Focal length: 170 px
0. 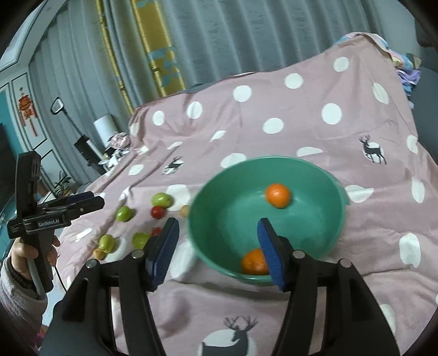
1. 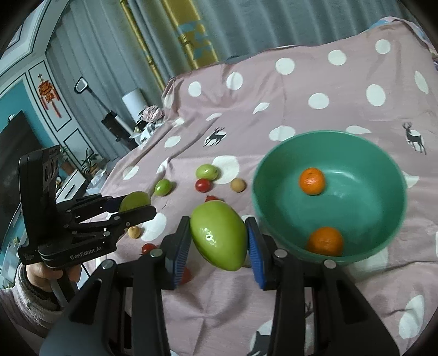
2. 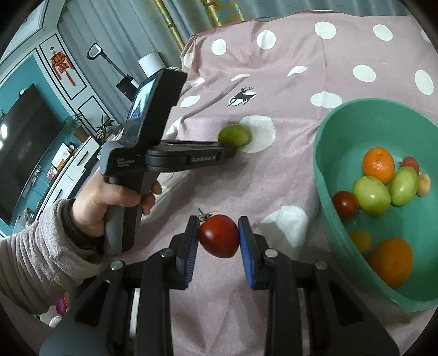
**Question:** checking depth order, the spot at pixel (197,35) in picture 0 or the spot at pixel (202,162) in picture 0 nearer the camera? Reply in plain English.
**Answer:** The spot at pixel (202,162) in picture 0 is closer to the camera.

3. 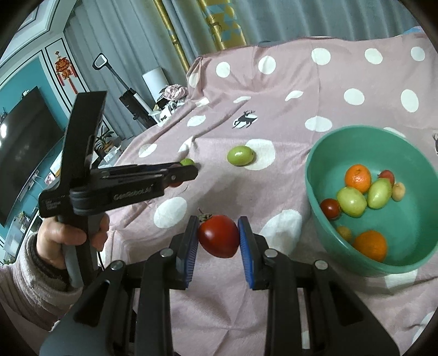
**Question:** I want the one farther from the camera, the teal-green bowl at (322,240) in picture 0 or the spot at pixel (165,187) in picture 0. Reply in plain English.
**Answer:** the spot at pixel (165,187) in picture 0

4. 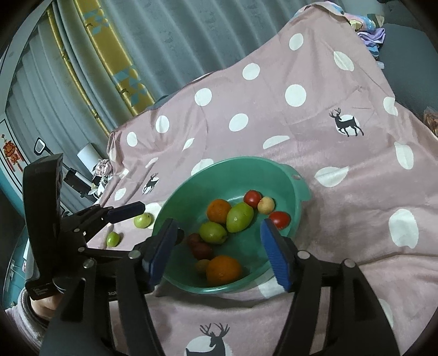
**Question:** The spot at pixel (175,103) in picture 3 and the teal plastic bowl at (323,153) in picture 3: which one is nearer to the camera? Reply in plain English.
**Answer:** It's the teal plastic bowl at (323,153) in picture 3.

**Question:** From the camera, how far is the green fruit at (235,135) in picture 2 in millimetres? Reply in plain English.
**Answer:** I'd estimate 247 millimeters.

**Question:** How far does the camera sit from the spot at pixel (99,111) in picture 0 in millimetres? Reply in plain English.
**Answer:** I'd estimate 1166 millimeters.

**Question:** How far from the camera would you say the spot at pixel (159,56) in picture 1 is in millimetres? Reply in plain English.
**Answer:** Roughly 867 millimeters from the viewpoint.

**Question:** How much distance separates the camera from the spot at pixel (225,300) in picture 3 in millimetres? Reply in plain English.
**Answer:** I'd say 142 millimeters.

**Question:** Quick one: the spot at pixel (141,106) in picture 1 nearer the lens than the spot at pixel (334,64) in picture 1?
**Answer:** no

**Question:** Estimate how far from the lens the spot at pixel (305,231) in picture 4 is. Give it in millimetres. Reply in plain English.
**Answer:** Roughly 203 millimeters from the viewpoint.

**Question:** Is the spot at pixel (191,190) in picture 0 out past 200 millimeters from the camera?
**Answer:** yes

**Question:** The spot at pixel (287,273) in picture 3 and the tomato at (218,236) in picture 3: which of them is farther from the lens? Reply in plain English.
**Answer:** Probably the tomato at (218,236) in picture 3.

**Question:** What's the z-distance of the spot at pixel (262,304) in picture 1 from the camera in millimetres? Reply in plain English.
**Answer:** The depth is 146 millimeters.

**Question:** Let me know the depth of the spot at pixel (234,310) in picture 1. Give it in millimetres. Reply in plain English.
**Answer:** Maybe 145 millimeters.

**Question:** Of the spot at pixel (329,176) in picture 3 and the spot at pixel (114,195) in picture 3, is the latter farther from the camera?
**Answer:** no

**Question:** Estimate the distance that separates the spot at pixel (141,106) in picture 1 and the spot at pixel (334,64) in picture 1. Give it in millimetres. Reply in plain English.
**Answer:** roughly 1311 millimeters

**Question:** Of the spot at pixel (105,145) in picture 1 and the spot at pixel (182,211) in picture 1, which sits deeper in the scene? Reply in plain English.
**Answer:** The spot at pixel (105,145) in picture 1, by depth.

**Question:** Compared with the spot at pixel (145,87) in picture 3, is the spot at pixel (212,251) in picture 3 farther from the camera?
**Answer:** no

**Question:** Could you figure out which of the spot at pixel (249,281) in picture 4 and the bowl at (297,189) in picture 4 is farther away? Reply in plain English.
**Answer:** That would be the bowl at (297,189) in picture 4.

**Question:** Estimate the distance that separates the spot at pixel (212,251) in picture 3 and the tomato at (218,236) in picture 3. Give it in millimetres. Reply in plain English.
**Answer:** Looks like 14 millimeters.

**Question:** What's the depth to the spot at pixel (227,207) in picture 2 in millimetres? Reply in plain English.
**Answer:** 197 millimeters, roughly.

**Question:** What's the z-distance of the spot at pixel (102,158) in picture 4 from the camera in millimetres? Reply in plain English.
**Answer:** 1218 millimeters, roughly.

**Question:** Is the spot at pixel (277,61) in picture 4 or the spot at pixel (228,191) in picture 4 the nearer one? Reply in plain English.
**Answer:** That would be the spot at pixel (228,191) in picture 4.

